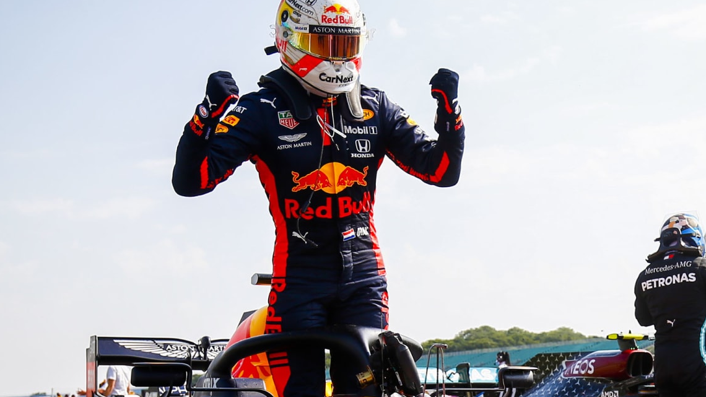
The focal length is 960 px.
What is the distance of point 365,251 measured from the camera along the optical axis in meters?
4.31

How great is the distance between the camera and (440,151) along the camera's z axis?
4.55 m

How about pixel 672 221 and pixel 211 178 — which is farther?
pixel 672 221

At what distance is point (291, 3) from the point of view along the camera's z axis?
4531 millimetres

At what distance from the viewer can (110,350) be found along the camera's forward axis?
5787 millimetres

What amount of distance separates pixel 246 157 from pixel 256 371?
983 mm

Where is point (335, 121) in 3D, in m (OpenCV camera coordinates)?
(-0.08, -0.36, 4.47)

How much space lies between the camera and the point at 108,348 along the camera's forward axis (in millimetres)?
5779

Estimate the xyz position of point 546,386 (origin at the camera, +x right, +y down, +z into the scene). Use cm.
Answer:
(166, 162, 823)

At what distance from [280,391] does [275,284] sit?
19.5 inches

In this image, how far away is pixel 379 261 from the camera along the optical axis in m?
4.37

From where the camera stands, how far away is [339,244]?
426 centimetres

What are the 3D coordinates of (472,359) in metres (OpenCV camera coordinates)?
(1.76, 2.36, 14.07)

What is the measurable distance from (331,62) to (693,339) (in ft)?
10.4

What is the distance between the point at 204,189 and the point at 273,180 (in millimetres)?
338

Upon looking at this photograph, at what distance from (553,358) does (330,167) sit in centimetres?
690

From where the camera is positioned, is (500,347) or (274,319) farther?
(500,347)

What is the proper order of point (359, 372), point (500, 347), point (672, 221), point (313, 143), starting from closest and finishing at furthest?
point (359, 372)
point (313, 143)
point (672, 221)
point (500, 347)

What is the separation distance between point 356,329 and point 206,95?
1206 mm

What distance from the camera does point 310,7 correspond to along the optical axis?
4.46 m

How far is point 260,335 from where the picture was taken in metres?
3.90

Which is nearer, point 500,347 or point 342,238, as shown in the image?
point 342,238

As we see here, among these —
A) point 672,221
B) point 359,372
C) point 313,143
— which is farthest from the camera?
point 672,221
